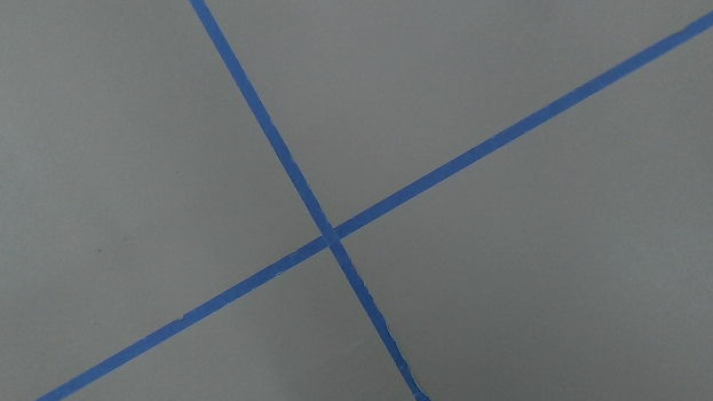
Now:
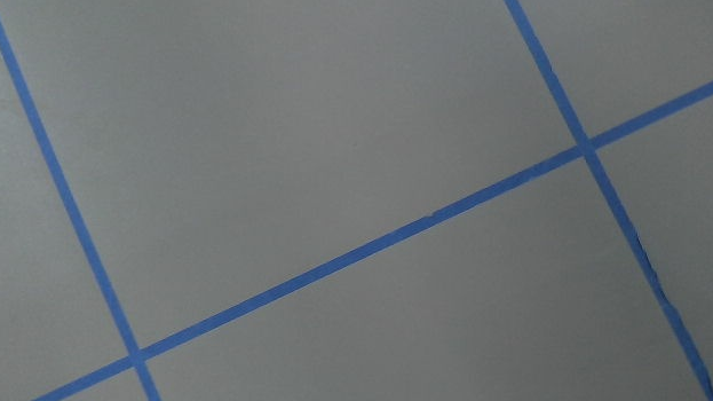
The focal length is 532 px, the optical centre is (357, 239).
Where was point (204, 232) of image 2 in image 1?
out of view
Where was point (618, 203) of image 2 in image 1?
[366, 293]
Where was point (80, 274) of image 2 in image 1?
out of view
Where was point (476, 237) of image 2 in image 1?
[228, 337]
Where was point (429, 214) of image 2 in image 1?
[180, 317]
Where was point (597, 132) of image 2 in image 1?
[341, 221]
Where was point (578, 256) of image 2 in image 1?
[330, 349]
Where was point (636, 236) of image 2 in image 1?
[386, 326]
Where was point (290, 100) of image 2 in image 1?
[32, 207]
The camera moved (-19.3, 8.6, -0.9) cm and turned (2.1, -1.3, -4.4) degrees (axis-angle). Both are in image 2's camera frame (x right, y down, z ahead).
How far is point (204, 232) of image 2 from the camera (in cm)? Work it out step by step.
Same point in image 1: out of view, so can't triangulate
Estimated depth: about 44.1 cm
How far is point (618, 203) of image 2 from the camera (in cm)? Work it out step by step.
Same point in image 1: (366, 293)
Lens distortion: small
Without the rotation = (366, 293) rotated by (-2.1, 1.3, 4.4) degrees = (373, 314)
Parallax in x = 373 - 618 = -245 px
Pixels from centre = 373 - 357 = 16 px
Depth = (focal length * move right - pixels from centre * move ahead) / parallax = (532 * (-19.3) - 16 * (-0.9)) / (-245) = (-10267.6 - (-14.4)) / (-245) = -10253.2 / (-245) = 41.8 cm
